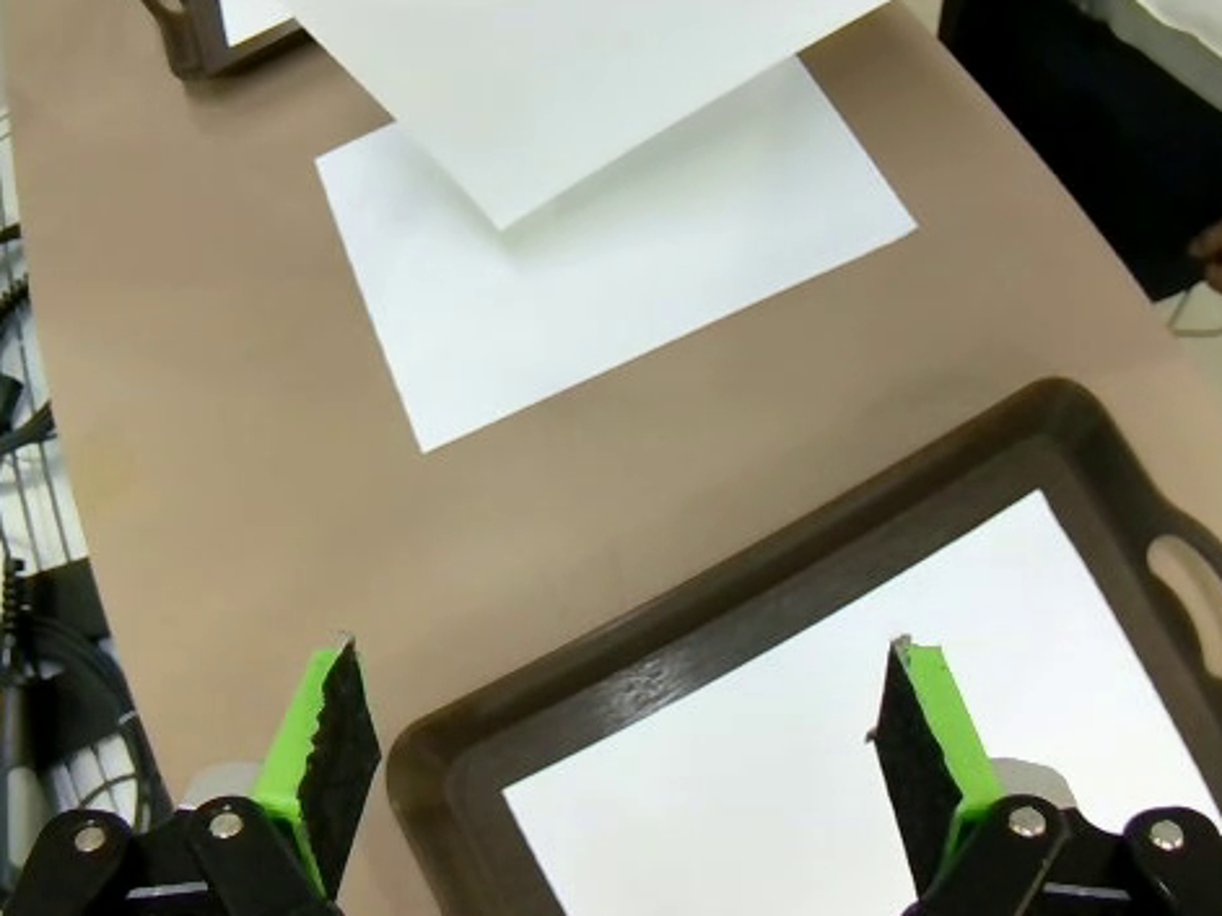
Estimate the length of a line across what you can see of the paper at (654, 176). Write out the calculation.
True size ≈ 29.3 cm
Edge pixels: (368, 306), (825, 100)
Size in pixels = sqrt((825 - 368)^2 + (306 - 100)^2) = 501 px
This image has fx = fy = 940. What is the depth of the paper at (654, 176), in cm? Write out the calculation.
Depth = focal length * true size / size in pixels = 940 * 29.3 / 501 = 55.0 cm
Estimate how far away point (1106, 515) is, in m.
0.427
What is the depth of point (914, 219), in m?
0.502
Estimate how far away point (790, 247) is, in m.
0.501
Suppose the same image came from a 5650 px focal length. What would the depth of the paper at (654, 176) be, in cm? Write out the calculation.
Depth = focal length * true size / size in pixels = 5650 * 29.3 / 501 = 330.4 cm
